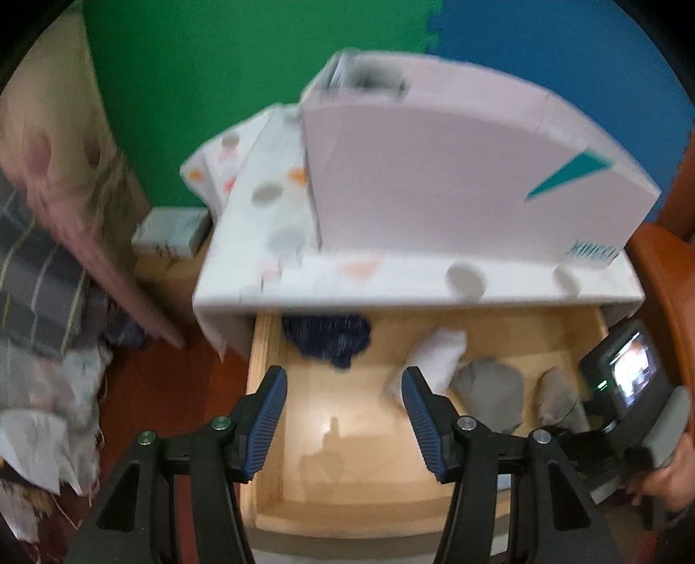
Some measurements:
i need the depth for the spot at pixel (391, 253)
0.192 meters
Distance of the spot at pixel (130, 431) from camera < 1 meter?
Yes
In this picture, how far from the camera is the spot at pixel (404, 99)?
0.096 meters
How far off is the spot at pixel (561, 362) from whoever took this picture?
0.271 meters
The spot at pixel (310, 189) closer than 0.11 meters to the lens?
No
